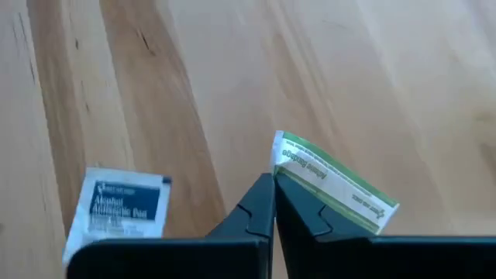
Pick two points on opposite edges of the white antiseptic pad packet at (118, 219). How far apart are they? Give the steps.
Actual span ~ 5.0 cm
Opposite edges: (75, 213), (163, 227)
Apparent span = sqrt((163 - 75)**2 + (227 - 213)**2) = 89 px
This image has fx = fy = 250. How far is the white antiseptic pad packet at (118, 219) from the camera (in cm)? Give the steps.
Depth = focal length * actual span / apparent span = 250 * 5.0 / 89 = 14.0 cm
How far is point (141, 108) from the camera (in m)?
0.16
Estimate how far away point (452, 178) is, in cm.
16.2
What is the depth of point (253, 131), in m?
0.16
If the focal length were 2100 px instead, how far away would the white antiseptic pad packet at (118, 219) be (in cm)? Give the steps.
Depth = focal length * actual span / apparent span = 2100 * 5.0 / 89 = 118.0 cm
